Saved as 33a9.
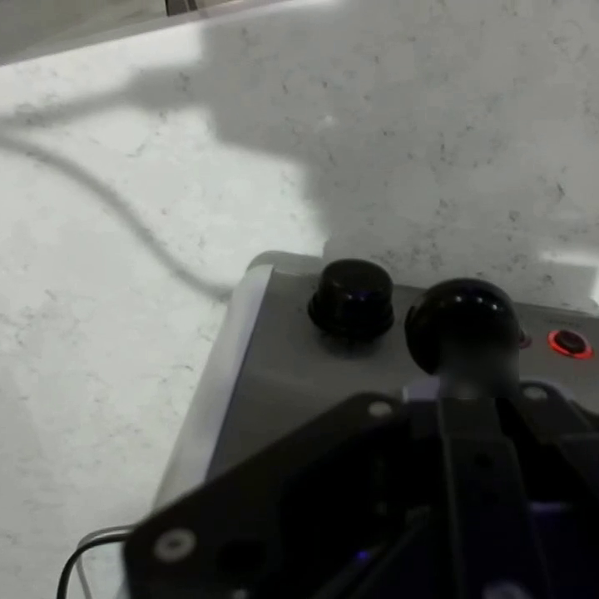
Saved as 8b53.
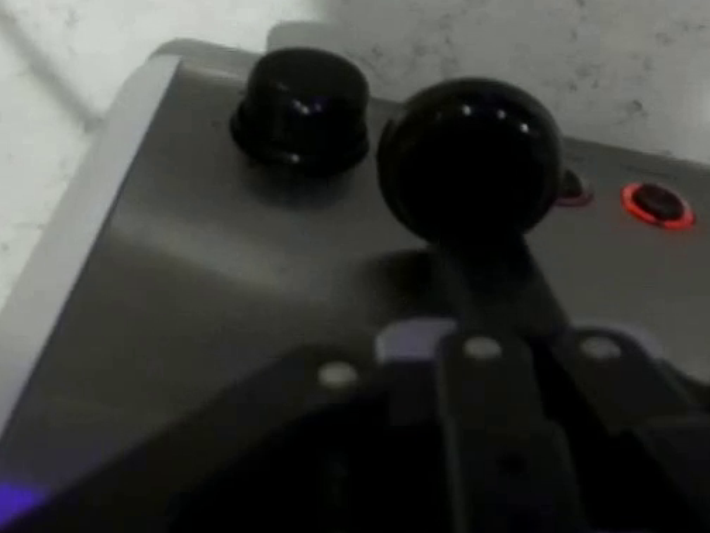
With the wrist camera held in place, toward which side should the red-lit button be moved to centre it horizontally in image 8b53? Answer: left
